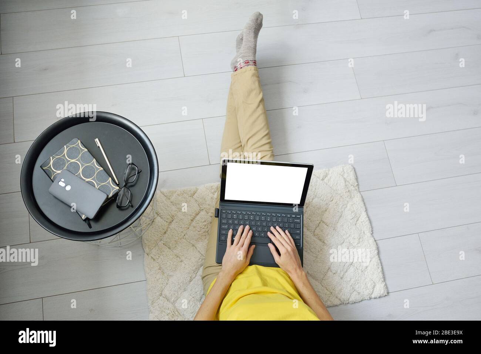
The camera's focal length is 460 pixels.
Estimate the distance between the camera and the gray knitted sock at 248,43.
5.4 ft

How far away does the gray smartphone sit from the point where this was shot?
4.0 ft

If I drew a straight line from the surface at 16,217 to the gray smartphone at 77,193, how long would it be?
1.6 ft

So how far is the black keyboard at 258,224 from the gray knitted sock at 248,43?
2.2 ft

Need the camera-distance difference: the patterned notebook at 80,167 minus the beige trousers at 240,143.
-1.0 ft

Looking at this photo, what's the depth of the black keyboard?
4.7 ft

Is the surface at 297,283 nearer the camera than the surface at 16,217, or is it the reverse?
The surface at 297,283

